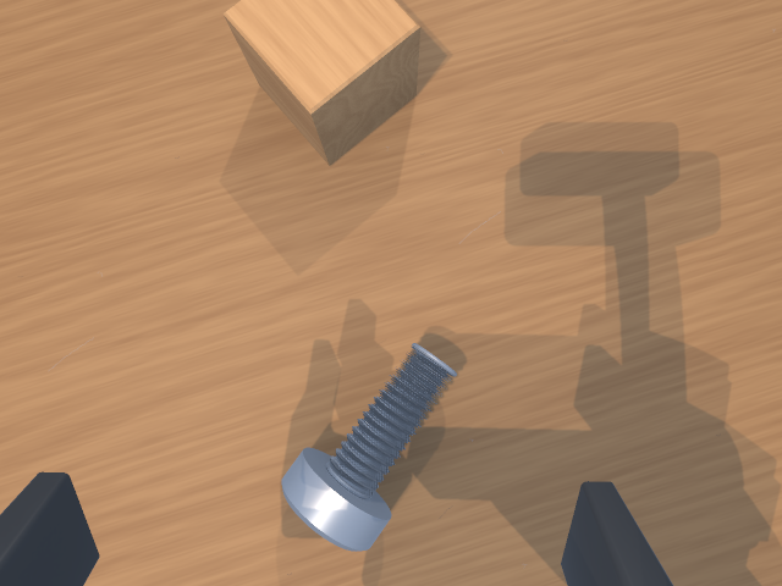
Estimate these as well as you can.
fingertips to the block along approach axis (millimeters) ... 124
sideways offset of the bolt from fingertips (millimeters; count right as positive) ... 1
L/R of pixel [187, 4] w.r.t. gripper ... left
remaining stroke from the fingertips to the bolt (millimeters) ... 67
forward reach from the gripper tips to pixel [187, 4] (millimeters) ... 196
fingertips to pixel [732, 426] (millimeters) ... 179
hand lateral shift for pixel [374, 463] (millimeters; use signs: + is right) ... 5
